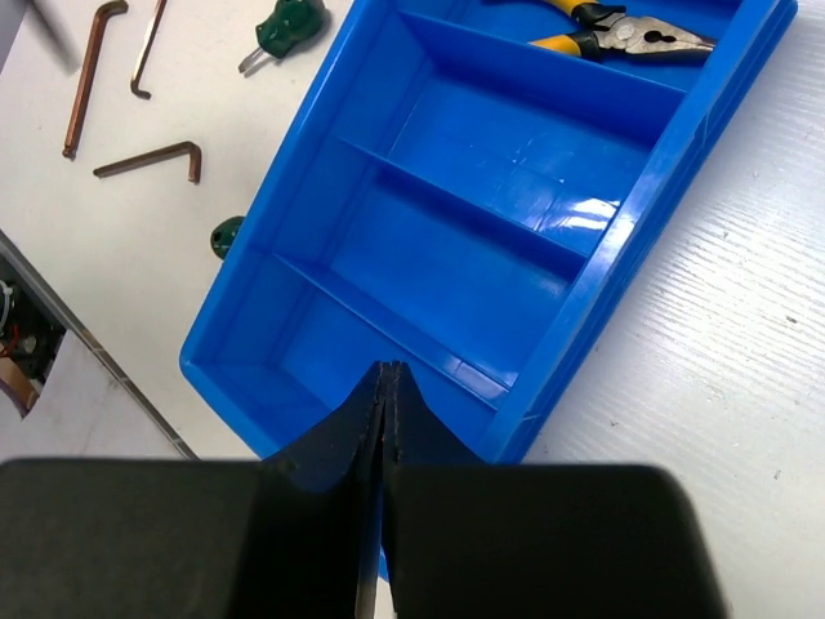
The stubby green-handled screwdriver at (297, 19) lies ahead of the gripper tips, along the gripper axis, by 34.2 centimeters.
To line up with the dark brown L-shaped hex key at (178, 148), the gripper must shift left.
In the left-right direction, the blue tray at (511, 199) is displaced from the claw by 6.5 centimeters right.
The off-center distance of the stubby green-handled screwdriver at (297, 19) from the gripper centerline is 8.6 centimeters left.
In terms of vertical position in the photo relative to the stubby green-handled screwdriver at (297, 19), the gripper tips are further down.
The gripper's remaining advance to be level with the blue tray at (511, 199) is 17.0 centimeters.
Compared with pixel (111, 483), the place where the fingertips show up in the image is higher.
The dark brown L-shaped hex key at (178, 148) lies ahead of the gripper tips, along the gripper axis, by 33.5 centimeters.
